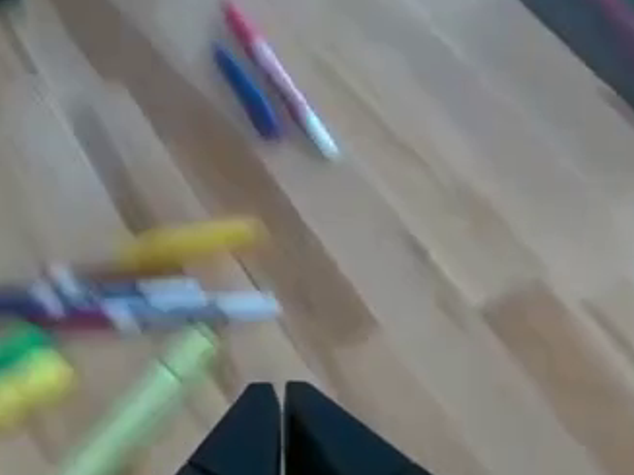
<question>Forward gap along the approach axis between gripper tips and the red-and-white pen near (258, 49)? Round it. Don't use digits.</question>
<answer>thirty-two centimetres</answer>
<question>Advance the TCP 70 centimetres along its approach direction: would it remain short of the marker near (249, 94)? True or false?</question>
<answer>false</answer>
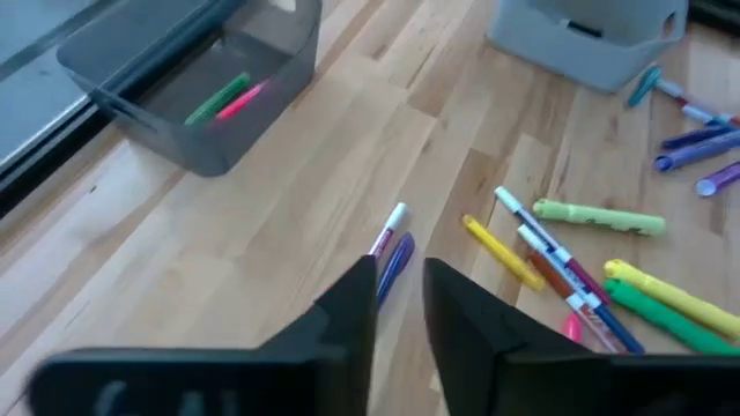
<question>Forward gap along the approach axis between gripper tips and the pink marker near (391, 225)? Round it. Don't use digits.</question>
<answer>twenty-one centimetres</answer>
<question>Advance the TCP 10 centimetres along its approach direction: would it remain short of the purple marker near (705, 191)? True or false?</question>
<answer>true</answer>
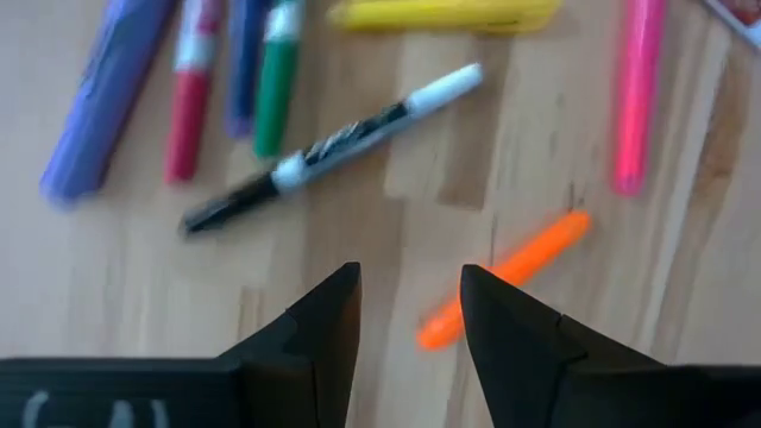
<question>Forward gap along the approach axis between gripper tips and the pink marker near (630, 138)? Round it. Don't use digits.</question>
<answer>six centimetres</answer>
<question>Advance the TCP 4 centimetres along its approach direction: would it remain short of the purple marker near (123, 52)? True or false?</question>
<answer>true</answer>
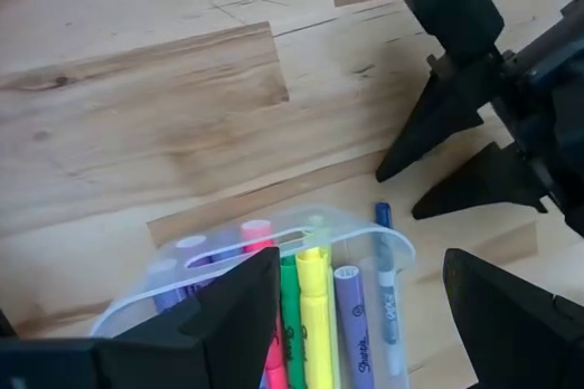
<question>Forward gap along the approach axis between gripper tips and the blue pen near (386, 269)? Round it. Don't use digits.</question>
<answer>fourteen centimetres</answer>
